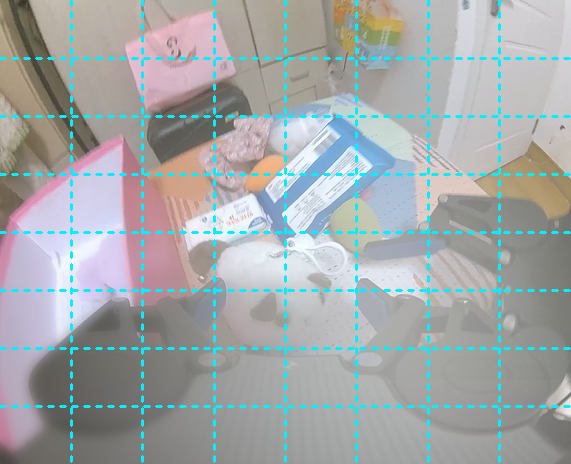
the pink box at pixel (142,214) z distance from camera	8.0 inches.
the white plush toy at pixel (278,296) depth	6.3 inches.
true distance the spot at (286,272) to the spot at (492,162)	53.1 inches.
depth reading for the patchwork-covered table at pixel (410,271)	8.6 inches.
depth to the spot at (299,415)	1.6 inches.
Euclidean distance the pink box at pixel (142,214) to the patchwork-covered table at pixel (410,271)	9.4 inches.
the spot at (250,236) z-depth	10.0 inches.
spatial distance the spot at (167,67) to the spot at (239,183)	25.8 inches.
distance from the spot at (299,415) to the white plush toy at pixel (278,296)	4.7 inches.
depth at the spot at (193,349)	2.5 inches.
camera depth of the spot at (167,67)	26.3 inches.
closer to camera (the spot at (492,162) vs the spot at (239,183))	The spot at (239,183).
